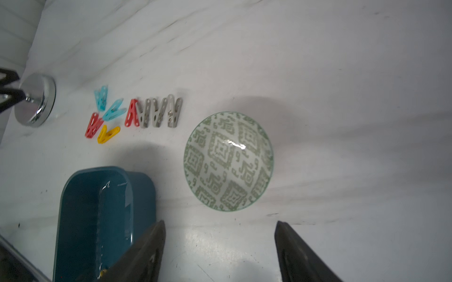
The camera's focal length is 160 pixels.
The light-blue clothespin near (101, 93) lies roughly 44 centimetres from the fingertips.
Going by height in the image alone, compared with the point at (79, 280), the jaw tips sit higher.
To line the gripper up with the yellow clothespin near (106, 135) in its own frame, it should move 26 centimetres to the left and 6 centimetres down.
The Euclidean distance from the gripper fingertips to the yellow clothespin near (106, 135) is 37 centimetres.
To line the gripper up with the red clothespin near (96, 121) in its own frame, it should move 29 centimetres to the left and 4 centimetres down.
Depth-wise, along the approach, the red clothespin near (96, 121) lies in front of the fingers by 28 centimetres.
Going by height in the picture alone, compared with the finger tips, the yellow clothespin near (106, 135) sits higher.
